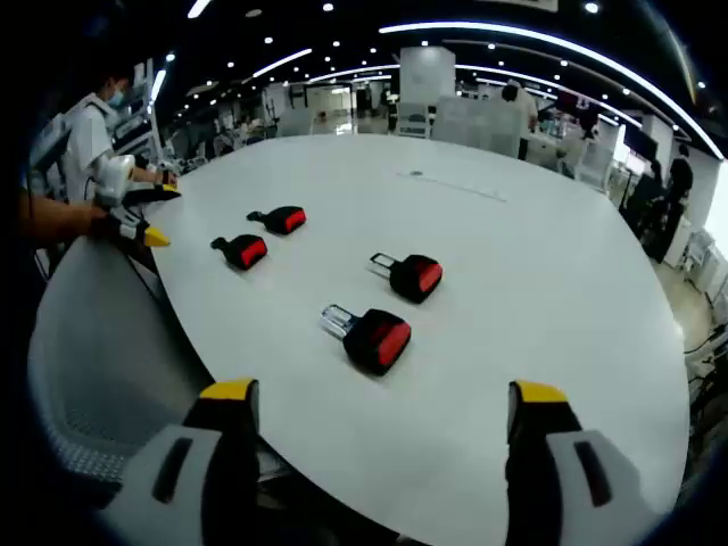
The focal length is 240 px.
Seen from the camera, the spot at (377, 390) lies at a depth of 18.5 cm.
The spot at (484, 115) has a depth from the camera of 86.4 cm.
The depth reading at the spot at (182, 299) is 32.5 cm.
